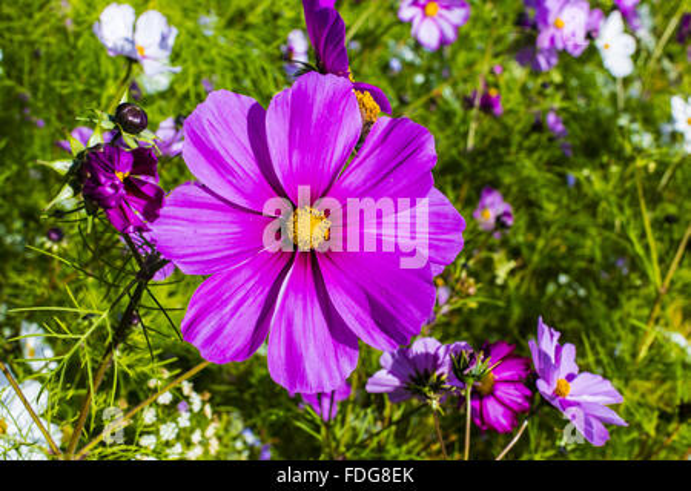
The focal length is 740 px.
- Measure the large purple cosmos flower at <306, 275> to pixel <0, 5>, straight line. (in mm) No need to be exact.
- 351mm.
- Measure the purple petal at <309, 335> to pixel <251, 309>, straight line. (in mm) No need to be exact.
- 17mm.
- Measure the yellow disc floret at <307, 227> to the white flower at <616, 46>, straight line. (in mm) No need to be exact.
- 488mm.
- Measure pixel <396, 180> to pixel <438, 207>, straight line. (in mm) No need to be exact.
- 14mm.
